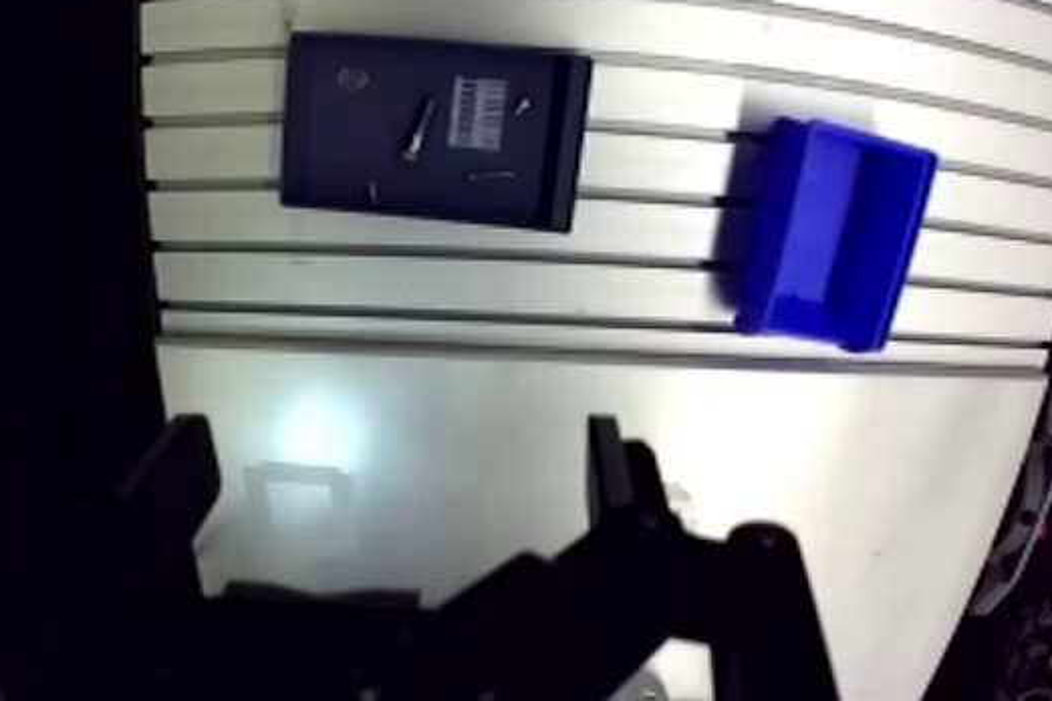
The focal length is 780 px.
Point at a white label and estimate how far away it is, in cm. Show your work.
Position in the image: (478, 91)
Opposite edges: (474, 148), (481, 80)
Size in pixels = √((481 - 474)² + (148 - 80)²) = 68 px
Real size ≈ 4.9 cm
Distance = focal length · real size / size in pixels = 780 · 4.9 / 68 = 56.2 cm
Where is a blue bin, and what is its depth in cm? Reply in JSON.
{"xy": [845, 182], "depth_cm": 55.4}
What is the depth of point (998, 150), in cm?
54.0
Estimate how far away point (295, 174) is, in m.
0.528
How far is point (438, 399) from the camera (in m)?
0.608
